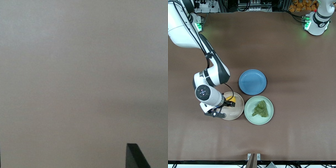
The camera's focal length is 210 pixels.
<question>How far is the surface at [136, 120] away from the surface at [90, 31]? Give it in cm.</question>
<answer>28.7 cm</answer>
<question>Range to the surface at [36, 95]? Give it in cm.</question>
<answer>61.9 cm</answer>
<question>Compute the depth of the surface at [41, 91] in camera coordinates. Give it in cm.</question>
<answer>61.7 cm</answer>
